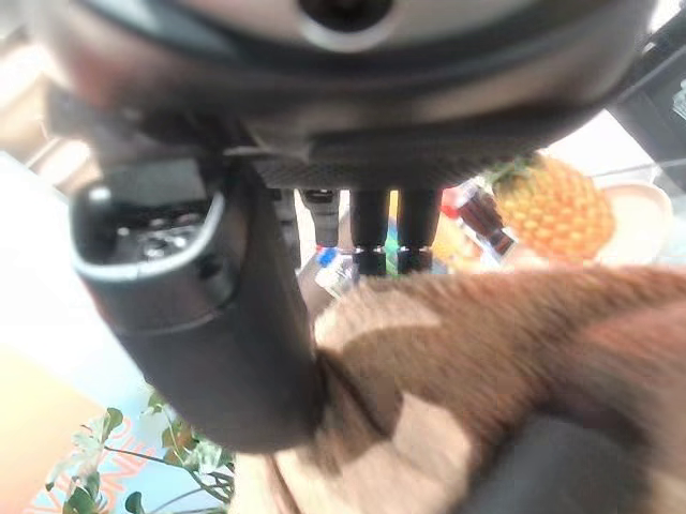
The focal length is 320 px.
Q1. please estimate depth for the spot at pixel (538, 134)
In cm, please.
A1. 5.6 cm.

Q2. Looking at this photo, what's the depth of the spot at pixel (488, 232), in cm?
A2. 60.4 cm.

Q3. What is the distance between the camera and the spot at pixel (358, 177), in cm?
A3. 7.2 cm.

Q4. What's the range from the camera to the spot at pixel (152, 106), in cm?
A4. 4.9 cm.

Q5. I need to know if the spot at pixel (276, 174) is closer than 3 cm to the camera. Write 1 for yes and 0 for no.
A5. 0

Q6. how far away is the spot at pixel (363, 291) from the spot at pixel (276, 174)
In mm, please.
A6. 47 mm.

